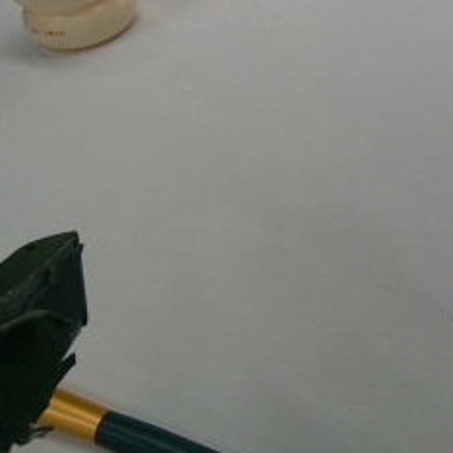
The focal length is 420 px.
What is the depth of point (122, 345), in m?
0.183
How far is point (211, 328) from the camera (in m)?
0.183
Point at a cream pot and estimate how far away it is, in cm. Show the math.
Pixel: (78, 22)
Endpoints: (26, 26), (128, 26)
Size in pixels = 128 − 26 = 102 px
Actual size ≈ 8.7 cm
Distance from the camera = focal length × actual size / size in pixels = 420 × 8.7 / 102 = 35.8 cm
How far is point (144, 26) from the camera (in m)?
0.382
